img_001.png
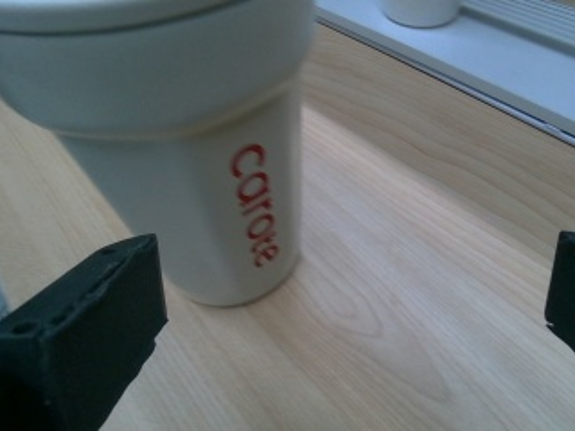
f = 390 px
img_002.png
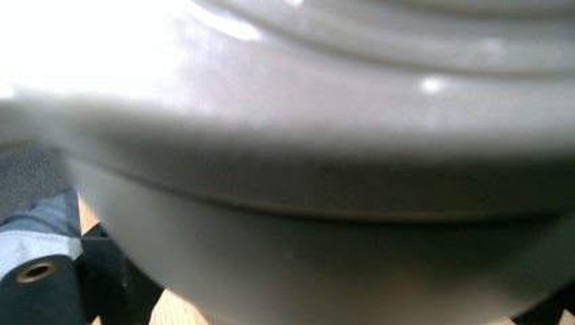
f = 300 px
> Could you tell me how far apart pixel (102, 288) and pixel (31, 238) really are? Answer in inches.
As the crow flies, pixel (102, 288) to pixel (31, 238) is 11.8 inches.
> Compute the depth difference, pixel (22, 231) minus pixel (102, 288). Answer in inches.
Along the optical axis, pixel (22, 231) is offset behind pixel (102, 288) by 8.7 inches.
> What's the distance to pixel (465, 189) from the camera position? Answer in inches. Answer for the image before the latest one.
Pixel (465, 189) is at a depth of 8.6 inches.
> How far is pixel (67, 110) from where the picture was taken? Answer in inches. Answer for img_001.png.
The depth of pixel (67, 110) is 3.4 inches.
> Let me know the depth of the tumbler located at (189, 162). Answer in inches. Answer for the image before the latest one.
The camera sees the tumbler located at (189, 162) at a depth of 4.2 inches.
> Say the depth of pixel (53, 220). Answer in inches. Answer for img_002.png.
The estimated depth of pixel (53, 220) from the camera is 12.0 inches.
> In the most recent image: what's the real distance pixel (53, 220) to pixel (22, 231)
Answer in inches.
The straight-line distance between pixel (53, 220) and pixel (22, 231) is 1.0 inches.
